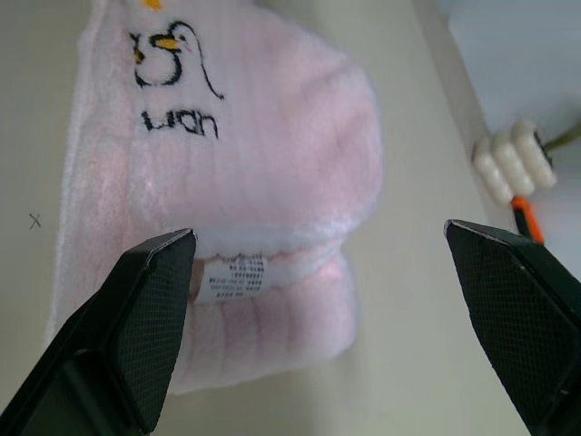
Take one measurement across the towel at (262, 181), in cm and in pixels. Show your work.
True size ≈ 12.1 cm
Edges: (65, 161), (377, 194)
Apparent size = sqrt((377 - 65)^2 + (194 - 161)^2) = 314 px
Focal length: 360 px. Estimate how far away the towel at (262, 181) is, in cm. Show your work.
Distance = focal length * true size / apparent size = 360 * 12.1 / 314 = 13.9 cm
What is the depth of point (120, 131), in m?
0.122
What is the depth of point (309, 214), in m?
0.150
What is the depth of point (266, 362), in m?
0.144
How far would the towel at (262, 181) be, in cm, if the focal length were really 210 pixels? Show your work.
Distance = focal length * true size / apparent size = 210 * 12.1 / 314 = 8.1 cm
